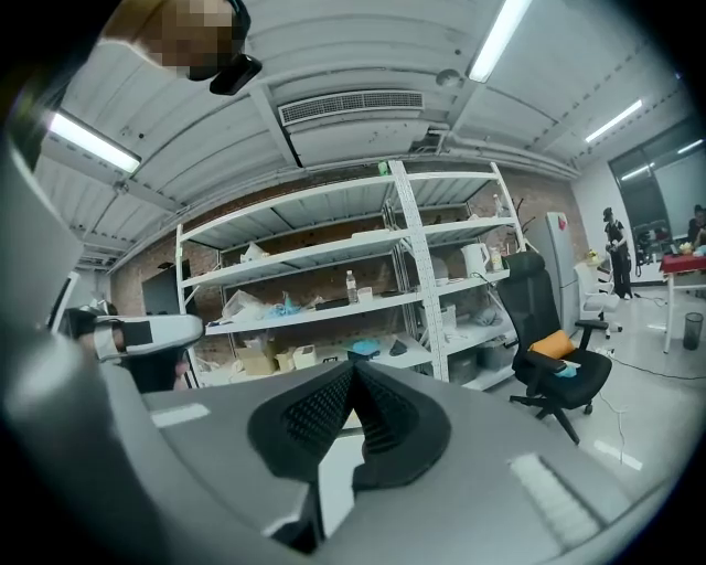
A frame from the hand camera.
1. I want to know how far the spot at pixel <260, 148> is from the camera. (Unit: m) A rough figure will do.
1.4 m, roughly.
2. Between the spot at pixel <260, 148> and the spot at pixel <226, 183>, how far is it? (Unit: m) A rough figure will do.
Roughly 0.8 m.
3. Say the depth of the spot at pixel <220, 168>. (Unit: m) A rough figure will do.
1.5 m.
